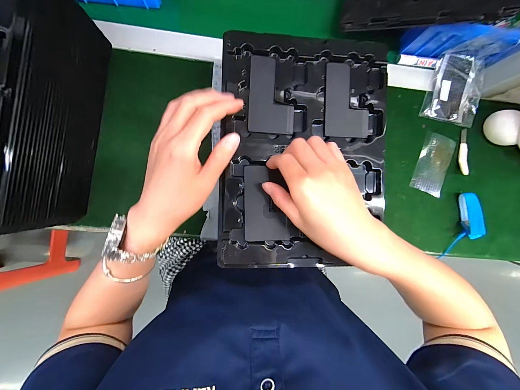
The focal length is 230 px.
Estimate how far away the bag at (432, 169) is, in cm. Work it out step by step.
Opposite edges: (443, 135), (425, 192)
Actual span ≈ 11.2 cm
Span in the image = √((443 − 425)² + (192 − 135)²) = 60 px
Distance from the camera = focal length × actual span ÷ span in the image = 230 × 11.2 ÷ 60 = 42.9 cm
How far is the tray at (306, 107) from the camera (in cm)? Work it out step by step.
Opposite edges: (301, 37), (301, 267)
Actual span ≈ 29.3 cm
Span in the image = 267 − 37 = 230 px
Distance from the camera = focal length × actual span ÷ span in the image = 230 × 29.3 ÷ 230 = 29.3 cm
